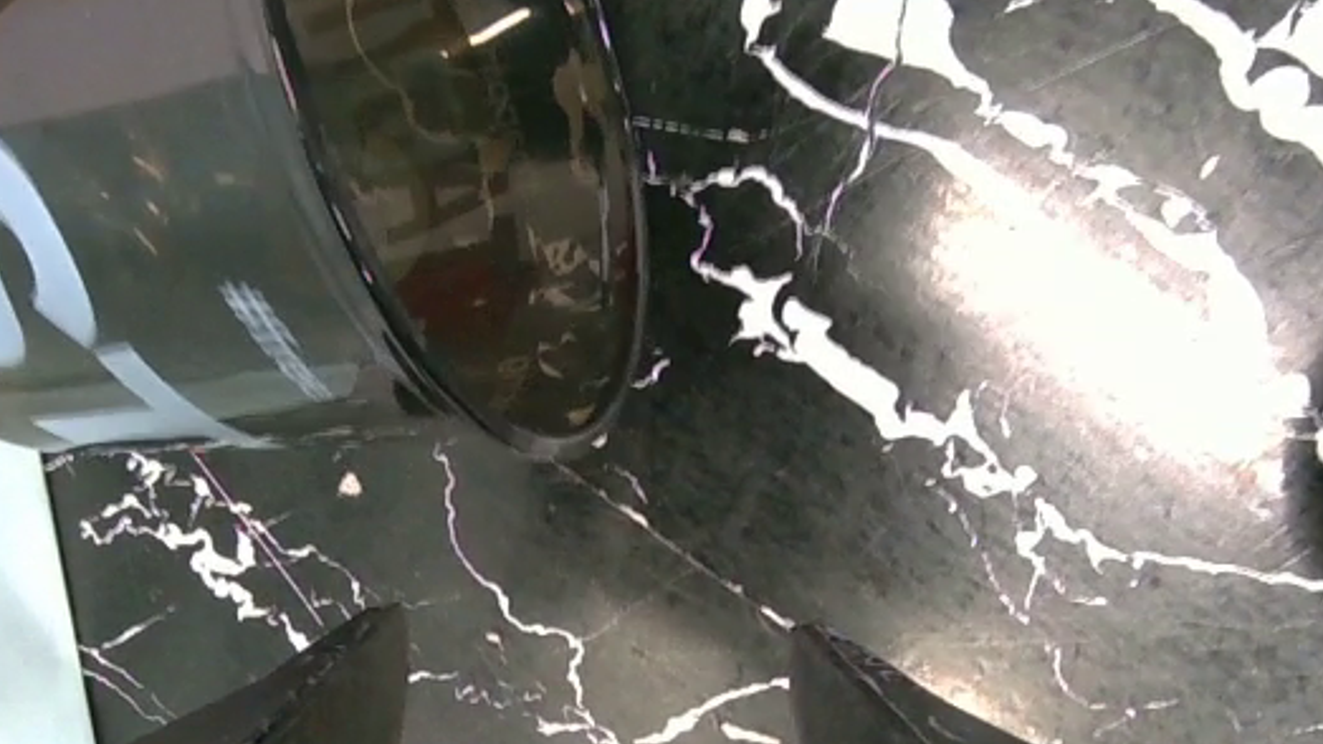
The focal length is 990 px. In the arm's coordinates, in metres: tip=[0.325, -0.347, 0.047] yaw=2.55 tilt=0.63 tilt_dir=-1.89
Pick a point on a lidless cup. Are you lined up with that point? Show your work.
Lidless cup: pixel (180, 168)
Spot straight below the gripper: (638, 572)
Offset right in the picture: about -0.035 m
Offset up in the picture: about 0.064 m
Picture right, in the arm's axes = (cos(yaw), sin(yaw)) = (cos(2.55), sin(2.55)) = (-0.830, 0.558)
Picture up, in the arm's axes = (-sin(yaw), cos(yaw)) = (-0.558, -0.830)
Move = offset right * picture right + offset up * picture up = -0.035 * (-0.830, 0.558) + 0.064 * (-0.558, -0.830) = (-0.007, -0.073) m
Target = tip + move = (0.325, -0.347) + (-0.007, -0.073) = (0.318, -0.420) m
Length of the move = sqrt((-0.007)^2 + (-0.073)^2) = 0.073 m
Lined up (within 0.02 m)? 0.073 >= 0.02, so no
